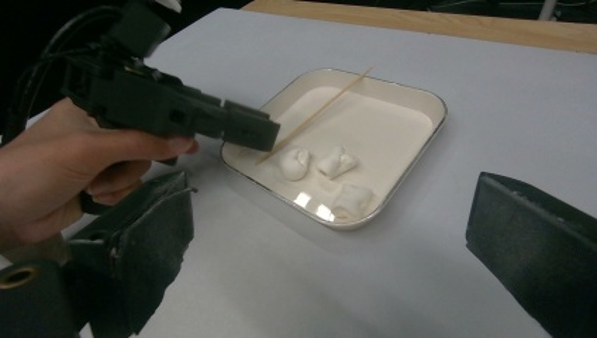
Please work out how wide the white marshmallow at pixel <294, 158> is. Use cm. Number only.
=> 2.2
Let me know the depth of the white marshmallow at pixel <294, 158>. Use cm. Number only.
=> 24.2
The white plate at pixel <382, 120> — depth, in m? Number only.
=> 0.269
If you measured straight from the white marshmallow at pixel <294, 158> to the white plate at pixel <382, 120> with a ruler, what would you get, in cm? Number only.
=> 8.8
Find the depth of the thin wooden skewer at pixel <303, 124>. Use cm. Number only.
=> 28.9
